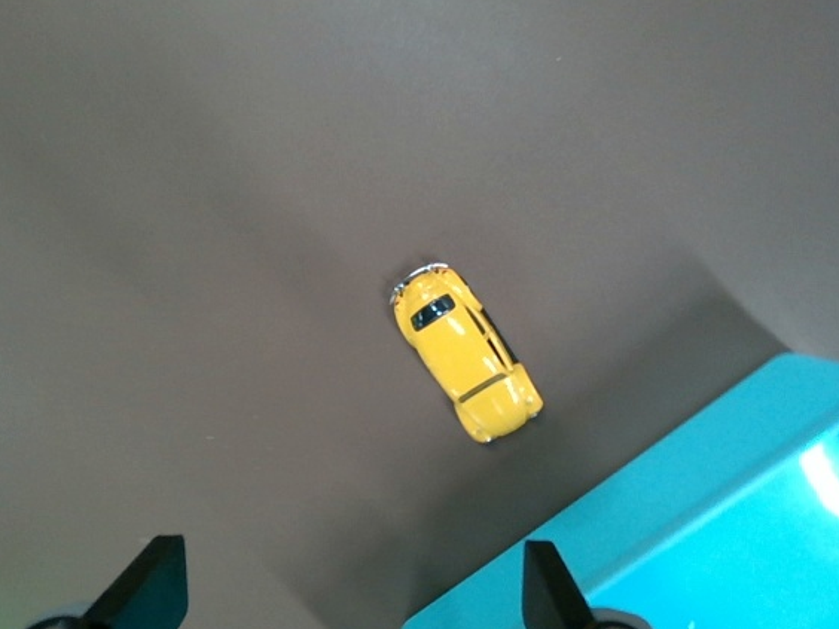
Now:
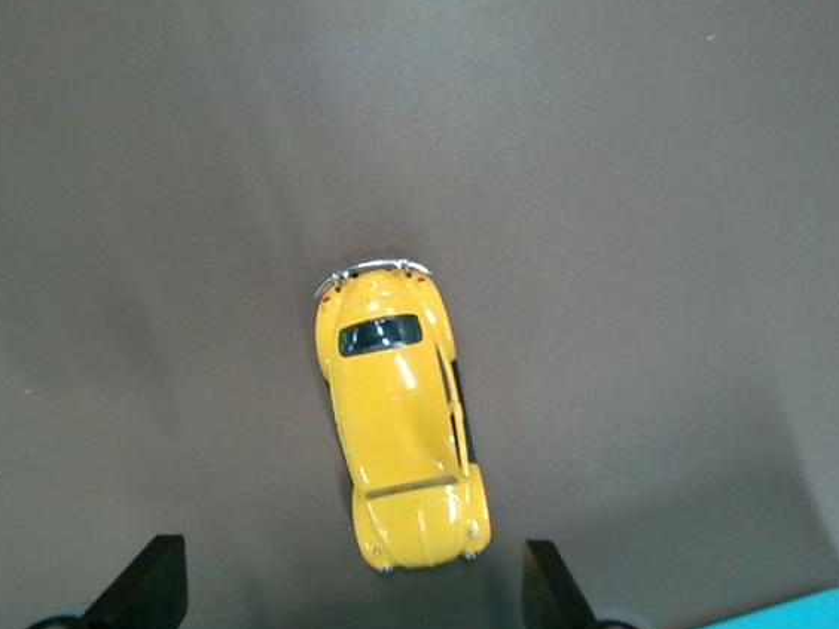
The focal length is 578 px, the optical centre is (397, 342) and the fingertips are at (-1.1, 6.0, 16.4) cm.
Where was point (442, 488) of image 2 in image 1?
[501, 382]
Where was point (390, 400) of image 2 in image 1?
[451, 344]
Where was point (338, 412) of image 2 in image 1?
[427, 362]
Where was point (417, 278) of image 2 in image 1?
[442, 272]
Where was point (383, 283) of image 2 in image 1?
[424, 282]
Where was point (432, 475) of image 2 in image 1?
[489, 376]
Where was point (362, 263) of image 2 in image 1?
[409, 275]
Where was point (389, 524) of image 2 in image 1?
[479, 413]
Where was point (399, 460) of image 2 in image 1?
[469, 376]
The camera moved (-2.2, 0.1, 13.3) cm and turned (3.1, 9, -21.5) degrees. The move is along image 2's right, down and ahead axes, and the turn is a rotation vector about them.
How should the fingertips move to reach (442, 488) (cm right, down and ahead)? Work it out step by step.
Same point in image 1: (501, 382)
Lens distortion: small
Corrected for the turn = (501, 382) rotated by (-3.1, -9, 21.5) degrees = (384, 431)
Parallax in x = 384 - 442 = -58 px
Pixels from centre = 384 - 397 = -13 px
Depth = (focal length * move right - pixels from centre * move ahead) / parallax = (578 * (-2.2) - (-13) * 13.3) / (-58) = (-1271.6 - (-172.9)) / (-58) = -1098.7 / (-58) = 18.9 cm
Right of the camera = (x - centre x) * depth / focal length = (442 - 397) * 18.9 / 578 = 1.5 cm
Down from the camera = (y - centre y) * depth / focal length = (488 - 342) * 18.9 / 578 = 4.8 cm
From the fingertips = (right, down, depth) - fingertips = (1.5, 4.8, 18.9) - (-1.1, 6.0, 16.4) = (2.6, -1.2, 2.5) cm
Between the fingers? no
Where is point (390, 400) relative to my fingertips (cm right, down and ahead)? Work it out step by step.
Same point in image 1: (451, 344)
Lens distortion: small
Corrected for the turn = (451, 344) rotated by (-3.1, -9, 21.5) degrees = (352, 377)
Parallax in x = 352 - 390 = -38 px
Pixels from centre = 352 - 397 = -45 px
Depth = (focal length * move right - pixels from centre * move ahead) / parallax = (578 * (-2.2) - (-45) * 13.3) / (-38) = (-1271.6 - (-598.5)) / (-38) = -673.1 / (-38) = 17.7 cm
Right of the camera = (x - centre x) * depth / focal length = (390 - 397) * 17.7 / 578 = -0.2 cm
Down from the camera = (y - centre y) * depth / focal length = (400 - 342) * 17.7 / 578 = 1.8 cm
From the fingertips = (right, down, depth) - fingertips = (-0.2, 1.8, 17.7) - (-1.1, 6.0, 16.4) = (0.9, -4.2, 1.3) cm
Between the fingers? no
